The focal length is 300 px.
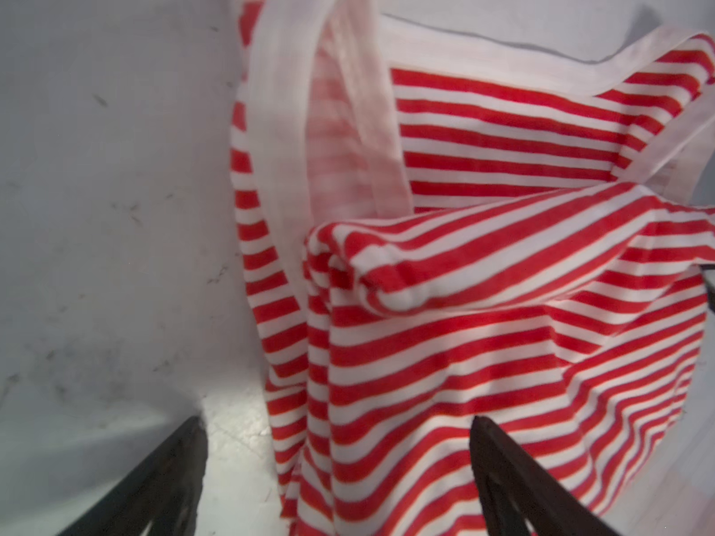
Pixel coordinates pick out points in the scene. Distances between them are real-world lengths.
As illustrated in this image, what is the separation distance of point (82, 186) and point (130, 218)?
0.012 metres

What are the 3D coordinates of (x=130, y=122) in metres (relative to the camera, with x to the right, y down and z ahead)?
(-0.058, -0.035, 0.073)

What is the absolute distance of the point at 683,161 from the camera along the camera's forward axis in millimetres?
159

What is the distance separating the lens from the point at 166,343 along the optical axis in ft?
0.276

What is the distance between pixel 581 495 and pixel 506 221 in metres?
0.114

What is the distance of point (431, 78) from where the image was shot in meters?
0.104

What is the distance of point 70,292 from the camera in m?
0.073

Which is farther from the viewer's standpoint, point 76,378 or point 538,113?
point 538,113

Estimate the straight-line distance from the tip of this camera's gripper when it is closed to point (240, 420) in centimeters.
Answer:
3.4

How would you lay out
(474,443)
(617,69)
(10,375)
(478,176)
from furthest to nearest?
(617,69), (478,176), (474,443), (10,375)

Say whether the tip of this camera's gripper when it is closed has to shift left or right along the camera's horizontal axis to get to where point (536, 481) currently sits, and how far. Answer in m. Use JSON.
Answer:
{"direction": "right", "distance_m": 0.045}

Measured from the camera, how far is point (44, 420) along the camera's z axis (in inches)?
2.93

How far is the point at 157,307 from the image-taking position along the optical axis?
82 mm

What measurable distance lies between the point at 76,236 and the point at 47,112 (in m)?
0.027

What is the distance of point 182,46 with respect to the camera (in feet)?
0.248

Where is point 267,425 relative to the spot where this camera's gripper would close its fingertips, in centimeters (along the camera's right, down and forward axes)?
(-2.6, 0.1, 0.6)

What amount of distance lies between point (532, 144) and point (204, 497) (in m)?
0.174

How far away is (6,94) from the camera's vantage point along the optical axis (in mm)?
63

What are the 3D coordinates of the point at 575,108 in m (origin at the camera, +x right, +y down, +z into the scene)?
(0.098, -0.067, 0.138)

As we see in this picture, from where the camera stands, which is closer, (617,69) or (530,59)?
(530,59)

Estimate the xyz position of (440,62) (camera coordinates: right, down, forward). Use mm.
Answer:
(29, -67, 105)

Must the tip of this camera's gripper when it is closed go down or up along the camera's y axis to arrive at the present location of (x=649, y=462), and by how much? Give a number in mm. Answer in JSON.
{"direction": "down", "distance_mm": 94}

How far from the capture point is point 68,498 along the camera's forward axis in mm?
79

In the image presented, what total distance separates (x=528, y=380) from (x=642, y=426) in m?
0.117

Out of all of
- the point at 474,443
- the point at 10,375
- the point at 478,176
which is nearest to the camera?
the point at 10,375

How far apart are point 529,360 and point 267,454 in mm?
96

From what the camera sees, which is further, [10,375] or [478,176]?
[478,176]
